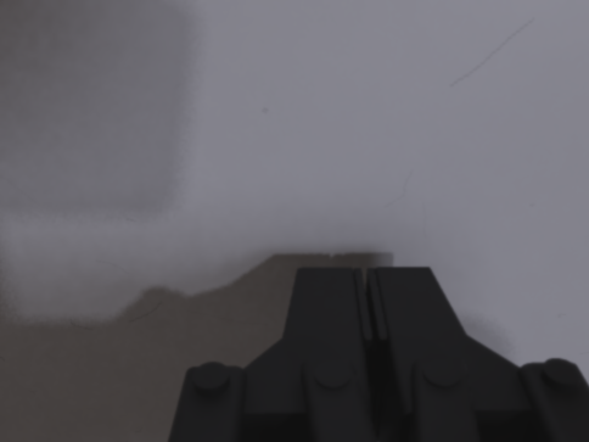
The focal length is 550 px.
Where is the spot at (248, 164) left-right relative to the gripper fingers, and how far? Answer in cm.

2.0cm to the left.

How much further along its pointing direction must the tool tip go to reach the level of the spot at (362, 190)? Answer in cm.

1.2cm.

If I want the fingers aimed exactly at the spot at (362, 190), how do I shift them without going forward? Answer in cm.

0.0cm to the right, 2.0cm up.

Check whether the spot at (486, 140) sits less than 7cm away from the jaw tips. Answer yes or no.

Yes.

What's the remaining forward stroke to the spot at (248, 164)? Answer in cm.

1.1cm.

